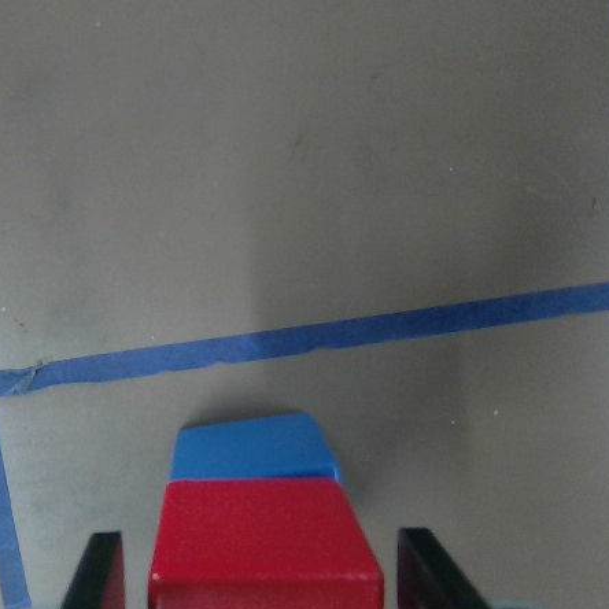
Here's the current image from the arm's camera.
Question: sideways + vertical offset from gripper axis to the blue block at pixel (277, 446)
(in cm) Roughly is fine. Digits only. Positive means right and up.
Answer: [1, 2]

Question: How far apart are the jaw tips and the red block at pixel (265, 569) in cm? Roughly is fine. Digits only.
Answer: 3

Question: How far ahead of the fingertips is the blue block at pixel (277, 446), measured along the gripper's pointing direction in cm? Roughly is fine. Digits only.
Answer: 4

